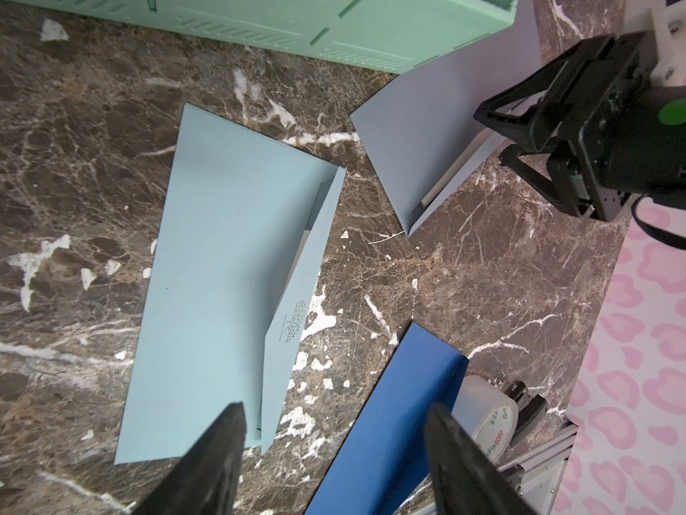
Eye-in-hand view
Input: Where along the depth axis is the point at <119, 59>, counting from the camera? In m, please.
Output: about 0.142 m
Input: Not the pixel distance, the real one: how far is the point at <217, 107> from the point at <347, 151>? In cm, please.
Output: about 9.1 cm
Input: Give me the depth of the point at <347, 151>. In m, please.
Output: about 0.216 m
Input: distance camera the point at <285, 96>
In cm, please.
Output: about 18.5 cm
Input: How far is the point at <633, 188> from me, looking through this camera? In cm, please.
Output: about 16.4 cm
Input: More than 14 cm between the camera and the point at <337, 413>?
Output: yes
